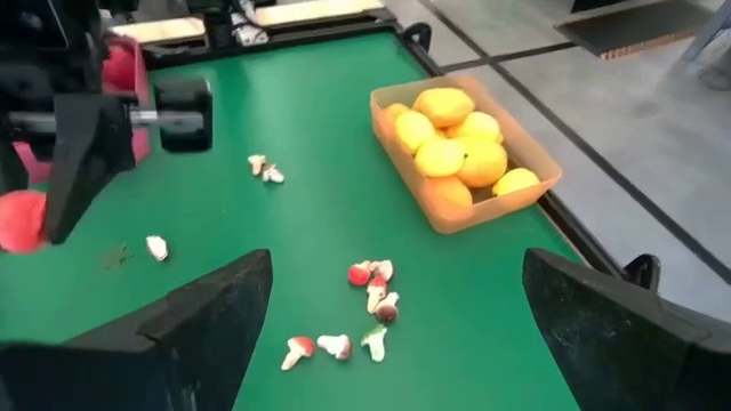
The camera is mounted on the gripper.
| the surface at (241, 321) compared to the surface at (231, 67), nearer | the surface at (241, 321) |
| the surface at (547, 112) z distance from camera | 215 centimetres |
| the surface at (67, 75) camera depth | 21 centimetres |
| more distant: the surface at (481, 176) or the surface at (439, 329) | the surface at (481, 176) |
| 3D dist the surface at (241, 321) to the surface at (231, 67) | 74 centimetres |
